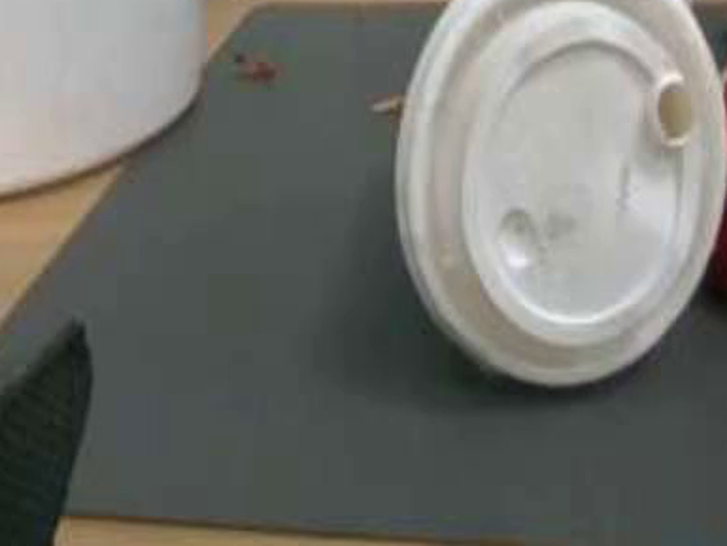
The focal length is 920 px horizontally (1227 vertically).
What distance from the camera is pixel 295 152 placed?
40.0 cm

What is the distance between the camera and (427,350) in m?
0.275

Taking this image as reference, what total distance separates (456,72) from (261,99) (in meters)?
0.239

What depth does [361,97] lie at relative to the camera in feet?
1.482

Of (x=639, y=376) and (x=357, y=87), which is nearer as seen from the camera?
(x=639, y=376)

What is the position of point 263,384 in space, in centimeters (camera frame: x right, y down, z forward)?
(-2.9, 2.4, 26.8)

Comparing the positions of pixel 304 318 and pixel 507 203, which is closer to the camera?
pixel 507 203

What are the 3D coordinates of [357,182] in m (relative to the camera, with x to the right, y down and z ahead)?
(-0.002, -0.028, 0.375)

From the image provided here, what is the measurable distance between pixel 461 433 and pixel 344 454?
0.101 feet

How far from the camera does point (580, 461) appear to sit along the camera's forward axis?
0.231m

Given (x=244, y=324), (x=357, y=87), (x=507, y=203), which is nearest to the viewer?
(x=507, y=203)

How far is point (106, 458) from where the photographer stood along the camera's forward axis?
0.809 feet

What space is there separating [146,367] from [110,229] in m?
0.089

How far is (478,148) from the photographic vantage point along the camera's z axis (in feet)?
0.740

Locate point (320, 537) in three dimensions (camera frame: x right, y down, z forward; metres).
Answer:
(-0.010, 0.047, 0.219)

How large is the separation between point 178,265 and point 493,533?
0.156 m

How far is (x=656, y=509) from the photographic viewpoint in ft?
0.709

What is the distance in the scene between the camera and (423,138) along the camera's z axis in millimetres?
231

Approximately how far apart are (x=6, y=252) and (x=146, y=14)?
94mm

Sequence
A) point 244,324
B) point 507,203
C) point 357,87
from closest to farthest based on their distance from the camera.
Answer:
point 507,203, point 244,324, point 357,87

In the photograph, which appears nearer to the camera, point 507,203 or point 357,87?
point 507,203

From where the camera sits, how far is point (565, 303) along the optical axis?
236mm

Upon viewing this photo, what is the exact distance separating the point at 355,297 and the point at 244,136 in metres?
0.139
